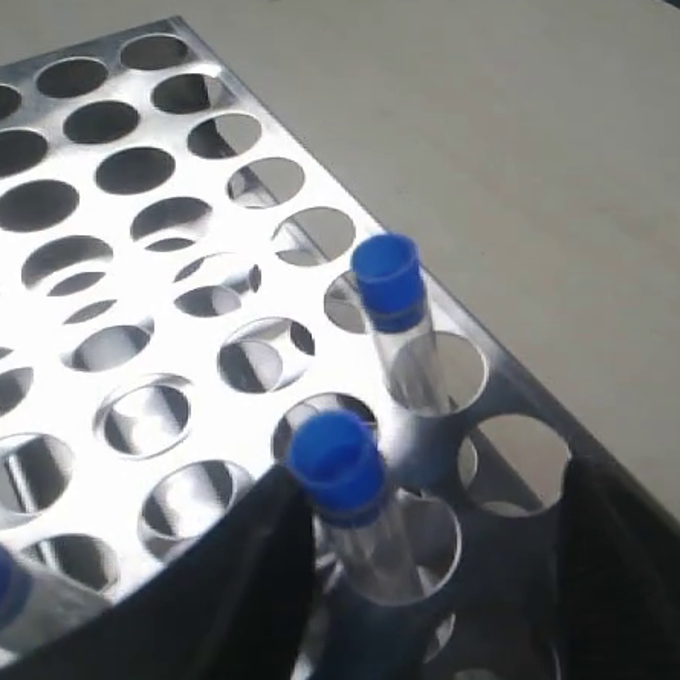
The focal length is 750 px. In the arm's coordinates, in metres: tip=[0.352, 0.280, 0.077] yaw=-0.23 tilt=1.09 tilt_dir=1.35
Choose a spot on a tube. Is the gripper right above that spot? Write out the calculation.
Tube: pixel (338, 465)
Spot straight below the gripper: (438, 550)
Offset right in the picture ≈ -0.014 m
Offset up in the picture ≈ -0.002 m
Picture right, in the arm's axes = (cos(yaw), sin(yaw)) = (cos(-0.23), sin(-0.23)) = (0.974, -0.228)
Picture up, in the arm's axes = (-sin(yaw), cos(yaw)) = (0.228, 0.974)
Move = offset right * picture right + offset up * picture up = -0.014 * (0.974, -0.228) + (-0.002) * (0.228, 0.974) = (-0.014, 0.001) m
Target = tip + move = (0.352, 0.280) + (-0.014, 0.001) = (0.338, 0.281) m
Length of the move = sqrt((-0.014)^2 + 0.001^2) = 0.014 m
Lined up (within 0.02 m)? 0.014 < 0.02, so yes
